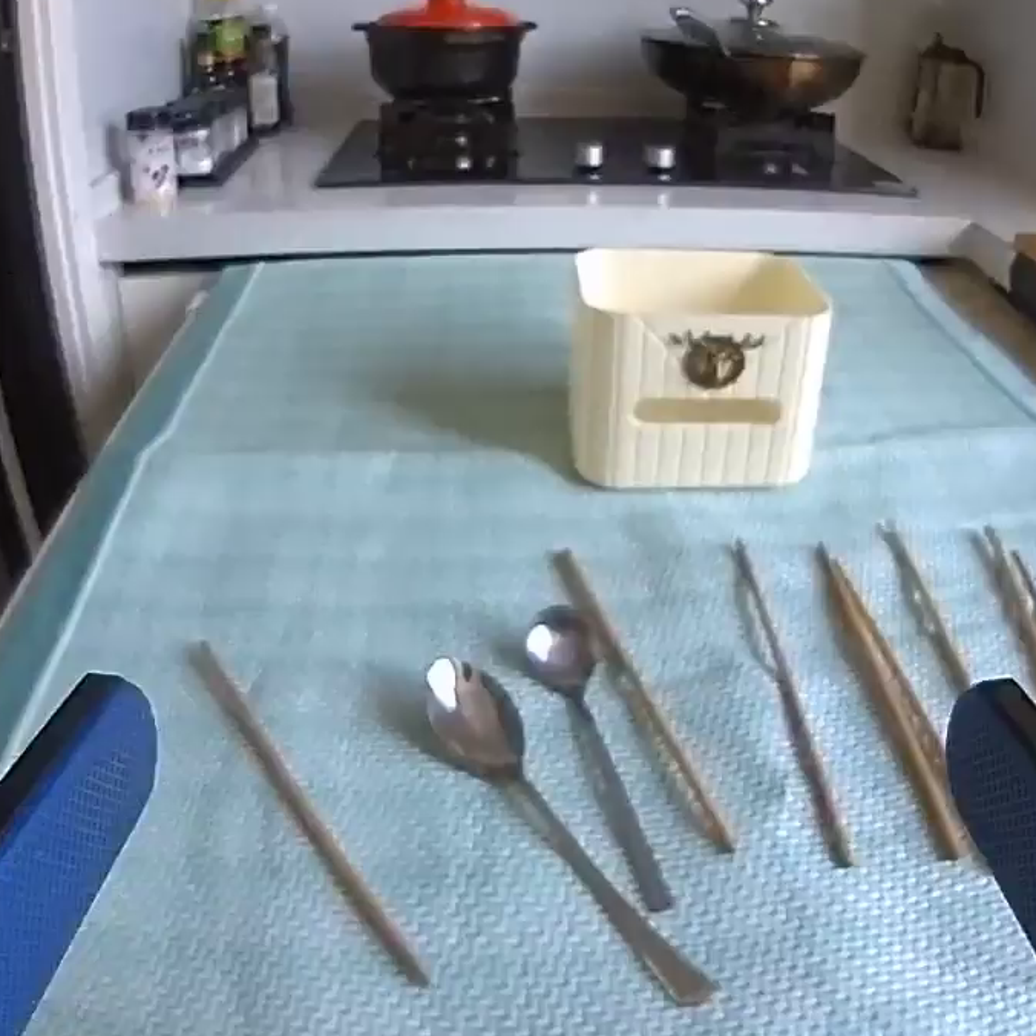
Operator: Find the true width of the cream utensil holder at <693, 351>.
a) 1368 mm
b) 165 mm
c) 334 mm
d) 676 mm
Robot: b
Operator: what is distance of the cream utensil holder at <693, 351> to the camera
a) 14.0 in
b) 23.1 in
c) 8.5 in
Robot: b
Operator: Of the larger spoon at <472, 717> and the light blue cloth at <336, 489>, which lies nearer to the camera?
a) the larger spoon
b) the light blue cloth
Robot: a
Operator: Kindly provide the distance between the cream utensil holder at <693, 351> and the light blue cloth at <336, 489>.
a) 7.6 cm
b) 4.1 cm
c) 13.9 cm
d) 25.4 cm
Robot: d
